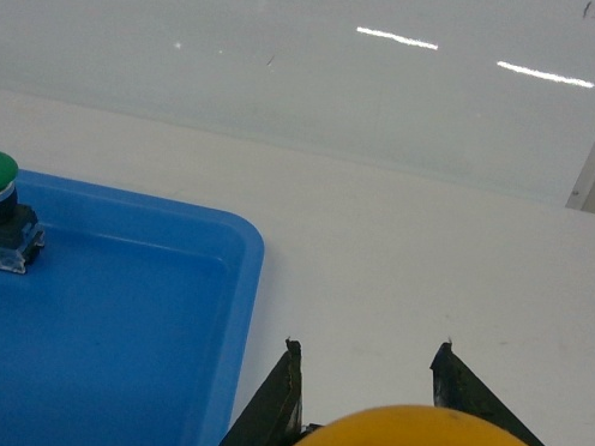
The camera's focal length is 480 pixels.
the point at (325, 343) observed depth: 33.1 centimeters
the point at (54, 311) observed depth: 30.9 centimeters
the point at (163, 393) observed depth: 28.0 centimeters
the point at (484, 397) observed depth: 8.0 centimeters
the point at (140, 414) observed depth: 26.8 centimeters
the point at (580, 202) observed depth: 55.5 centimeters
